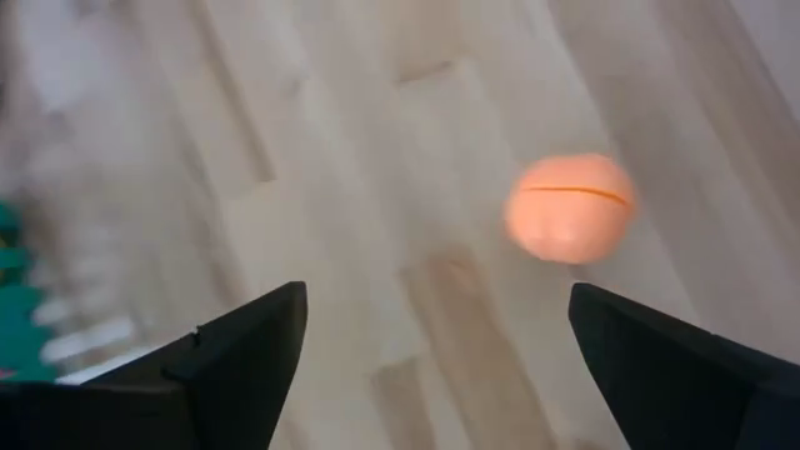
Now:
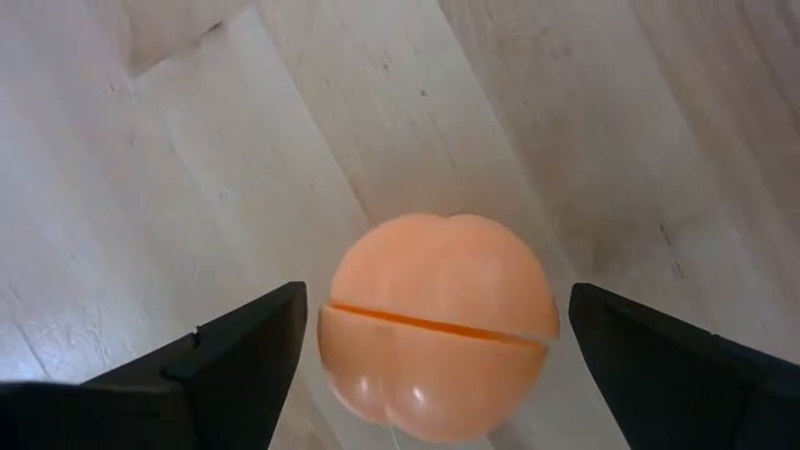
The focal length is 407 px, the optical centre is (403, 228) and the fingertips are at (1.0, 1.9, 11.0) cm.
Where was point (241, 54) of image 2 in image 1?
[460, 79]
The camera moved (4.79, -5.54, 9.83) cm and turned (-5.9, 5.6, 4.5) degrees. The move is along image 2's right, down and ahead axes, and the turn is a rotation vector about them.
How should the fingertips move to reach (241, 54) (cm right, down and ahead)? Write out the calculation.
Same point in image 1: (460, 79)
Lens distortion: small
Without the rotation = (460, 79) rotated by (5.9, -5.6, -4.5) degrees = (408, 28)
Shift in x = 408 − 241 = 167 px
Pixels from centre = 408 − 403 = 5 px
Depth = (focal length × move right − pixels from centre × move ahead) / shift = (407 × 4.79 − 5 × 9.83) / 167 = (1949.53 − 49.15) / 167 = 1900.38 / 167 = 11.4 cm
Right of the camera = (x − centre x) × depth / focal length = (241 − 403) × 11.4 / 407 = -4.5 cm
Down from the camera = (y − centre y) × depth / focal length = (54 − 228) × 11.4 / 407 = -4.9 cm
Offset = (right, down, depth) − fingertips = (-4.5, -4.9, 11.4) − (1.0, 1.9, 11.0) = (-5.5, -6.8, 0.4) cm
Between the fingers? no
